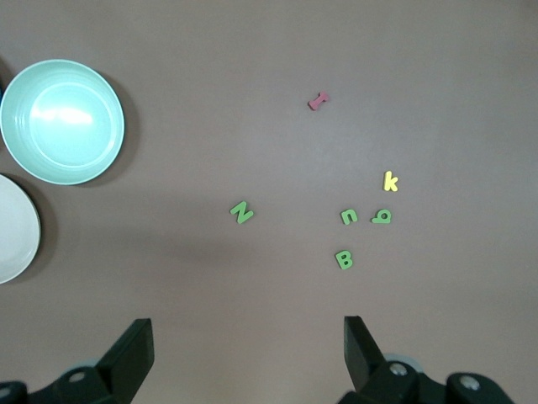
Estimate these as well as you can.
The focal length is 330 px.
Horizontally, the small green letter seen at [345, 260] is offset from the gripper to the right.
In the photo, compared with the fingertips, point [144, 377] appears lower.
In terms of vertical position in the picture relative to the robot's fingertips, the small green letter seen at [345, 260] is further up.
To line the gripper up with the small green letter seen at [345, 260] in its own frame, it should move 0.145 metres to the right and 0.088 metres down.
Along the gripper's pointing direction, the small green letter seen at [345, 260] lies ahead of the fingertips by 0.399 metres.
